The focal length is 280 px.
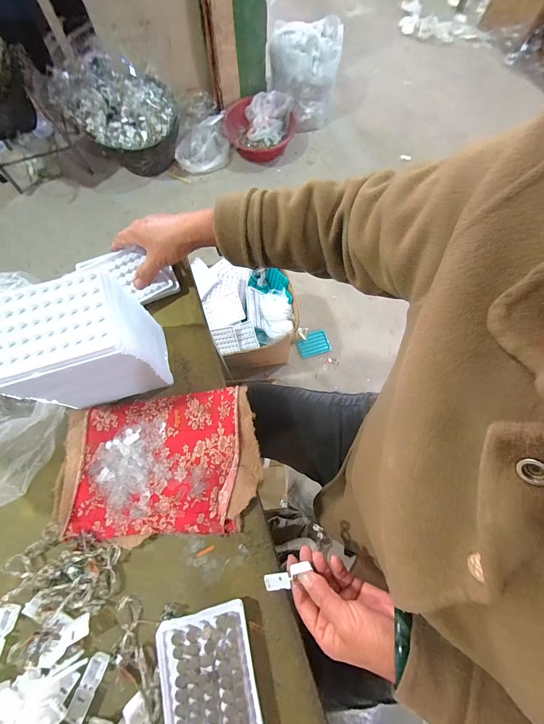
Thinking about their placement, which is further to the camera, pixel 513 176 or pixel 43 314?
pixel 43 314

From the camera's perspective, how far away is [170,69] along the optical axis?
124.7 centimetres

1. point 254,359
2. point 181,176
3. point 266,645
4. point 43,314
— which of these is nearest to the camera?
point 43,314

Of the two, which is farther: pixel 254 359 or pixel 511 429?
pixel 254 359

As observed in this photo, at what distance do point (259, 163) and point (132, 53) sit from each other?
64.5 centimetres

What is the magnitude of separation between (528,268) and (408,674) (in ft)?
1.119

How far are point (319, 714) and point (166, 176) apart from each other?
1.764 metres

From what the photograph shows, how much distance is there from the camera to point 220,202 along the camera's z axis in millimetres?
327

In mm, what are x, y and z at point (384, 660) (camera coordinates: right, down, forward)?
(104, 276, 258)

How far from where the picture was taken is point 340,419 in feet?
1.555

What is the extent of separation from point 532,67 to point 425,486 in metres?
2.564

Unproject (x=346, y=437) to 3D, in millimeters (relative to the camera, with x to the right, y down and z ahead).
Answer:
(125, 126, 467)

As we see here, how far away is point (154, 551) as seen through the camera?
0.336m

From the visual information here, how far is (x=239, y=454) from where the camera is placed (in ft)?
1.165

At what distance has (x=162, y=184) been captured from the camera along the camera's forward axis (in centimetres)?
135.0

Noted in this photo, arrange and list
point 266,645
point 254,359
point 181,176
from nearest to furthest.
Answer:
point 266,645 < point 254,359 < point 181,176

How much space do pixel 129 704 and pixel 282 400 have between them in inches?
14.79

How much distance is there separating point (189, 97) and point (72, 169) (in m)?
0.655

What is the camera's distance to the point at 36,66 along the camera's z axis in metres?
0.984

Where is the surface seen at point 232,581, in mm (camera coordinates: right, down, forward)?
(-47, 261, 332)

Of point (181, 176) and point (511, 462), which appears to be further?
point (181, 176)

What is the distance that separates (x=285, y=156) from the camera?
1405 millimetres

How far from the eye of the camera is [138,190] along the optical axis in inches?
52.77
